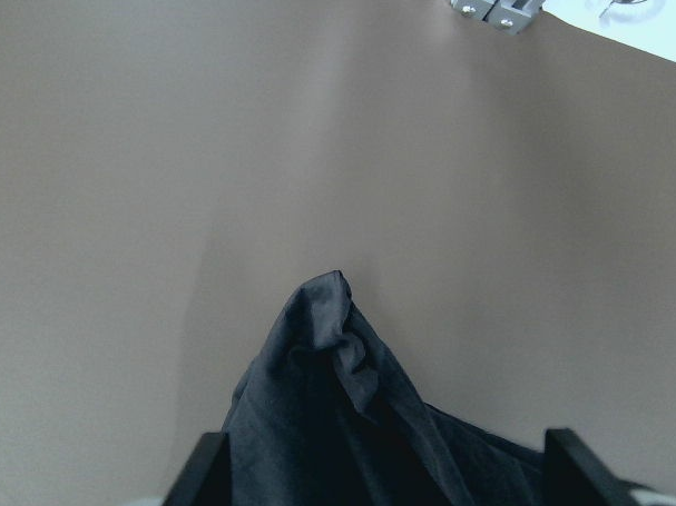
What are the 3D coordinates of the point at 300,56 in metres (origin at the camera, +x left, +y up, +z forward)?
(0.030, 0.155, 0.407)

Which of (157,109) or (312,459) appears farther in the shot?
(157,109)

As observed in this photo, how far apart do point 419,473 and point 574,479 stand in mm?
196

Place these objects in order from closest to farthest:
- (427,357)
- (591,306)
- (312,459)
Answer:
(312,459) → (427,357) → (591,306)

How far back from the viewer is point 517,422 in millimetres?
344

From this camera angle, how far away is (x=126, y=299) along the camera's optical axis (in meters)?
0.319

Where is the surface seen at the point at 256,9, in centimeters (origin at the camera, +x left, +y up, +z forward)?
(6.4, 19.3, 41.1)

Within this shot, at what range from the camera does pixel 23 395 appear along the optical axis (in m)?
0.289

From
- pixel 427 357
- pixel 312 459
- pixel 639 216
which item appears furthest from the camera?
pixel 639 216

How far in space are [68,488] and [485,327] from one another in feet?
0.892

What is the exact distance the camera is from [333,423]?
0.973 feet

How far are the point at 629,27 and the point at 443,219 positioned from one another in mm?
275

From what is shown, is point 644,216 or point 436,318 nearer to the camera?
point 436,318

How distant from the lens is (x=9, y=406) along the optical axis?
0.938 ft

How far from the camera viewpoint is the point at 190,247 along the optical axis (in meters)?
0.340

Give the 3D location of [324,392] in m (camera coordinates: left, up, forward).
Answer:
(0.008, -0.080, 0.299)

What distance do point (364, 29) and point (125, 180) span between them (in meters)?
0.225

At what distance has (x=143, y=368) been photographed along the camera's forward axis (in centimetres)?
30.7

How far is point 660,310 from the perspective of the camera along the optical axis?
40.3 cm

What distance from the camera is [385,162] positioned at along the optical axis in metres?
0.391

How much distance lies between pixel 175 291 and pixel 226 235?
1.98 inches

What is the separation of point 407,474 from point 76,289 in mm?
224

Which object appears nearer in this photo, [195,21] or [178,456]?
[178,456]
